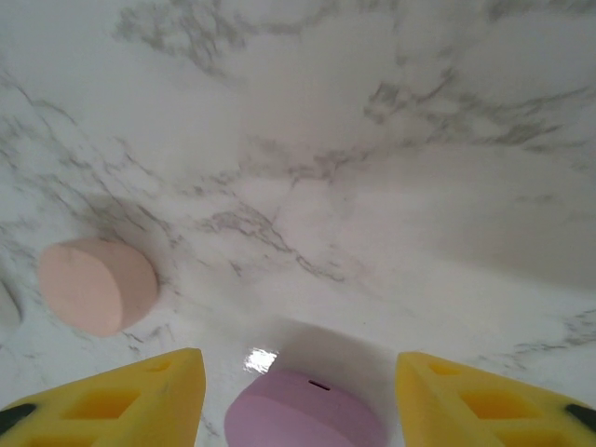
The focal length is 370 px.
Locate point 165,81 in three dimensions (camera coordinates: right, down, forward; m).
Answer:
(-0.055, -0.060, 0.151)

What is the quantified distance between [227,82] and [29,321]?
0.683 ft

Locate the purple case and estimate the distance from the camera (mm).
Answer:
(303, 416), 123 mm

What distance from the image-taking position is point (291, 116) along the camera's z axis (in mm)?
130

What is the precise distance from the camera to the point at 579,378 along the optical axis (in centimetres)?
10.6

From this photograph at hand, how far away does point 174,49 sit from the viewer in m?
0.15

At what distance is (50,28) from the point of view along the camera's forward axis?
0.17 m

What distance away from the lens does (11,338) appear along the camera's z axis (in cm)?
24.7

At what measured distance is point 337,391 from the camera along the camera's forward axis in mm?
138

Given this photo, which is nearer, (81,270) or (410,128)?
(410,128)

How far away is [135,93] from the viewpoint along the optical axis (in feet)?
0.52

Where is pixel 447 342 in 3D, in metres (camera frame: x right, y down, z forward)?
(0.049, 0.038, 0.121)

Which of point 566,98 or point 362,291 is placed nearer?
point 566,98

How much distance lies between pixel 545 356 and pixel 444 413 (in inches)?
2.66

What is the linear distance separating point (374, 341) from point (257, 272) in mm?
52

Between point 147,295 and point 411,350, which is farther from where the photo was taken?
point 147,295

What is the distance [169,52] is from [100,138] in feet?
0.19

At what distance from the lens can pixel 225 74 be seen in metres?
0.14
